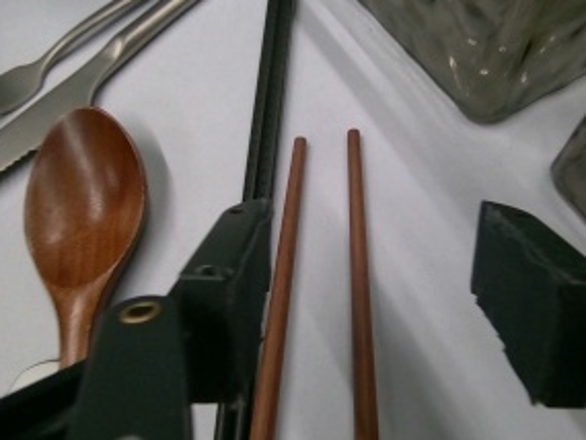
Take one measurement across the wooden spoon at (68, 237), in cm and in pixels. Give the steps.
Real span ≈ 3.5 cm
Edges: (27, 237), (136, 237)
Span in the image = 136 - 27 = 109 px
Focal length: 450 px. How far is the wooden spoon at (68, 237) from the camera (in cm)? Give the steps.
Depth = focal length × real span / span in the image = 450 × 3.5 / 109 = 14.4 cm
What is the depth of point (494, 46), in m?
0.136
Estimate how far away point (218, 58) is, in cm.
19.2
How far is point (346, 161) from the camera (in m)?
0.160
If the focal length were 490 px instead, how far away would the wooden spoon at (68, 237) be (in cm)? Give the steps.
Depth = focal length × real span / span in the image = 490 × 3.5 / 109 = 15.7 cm
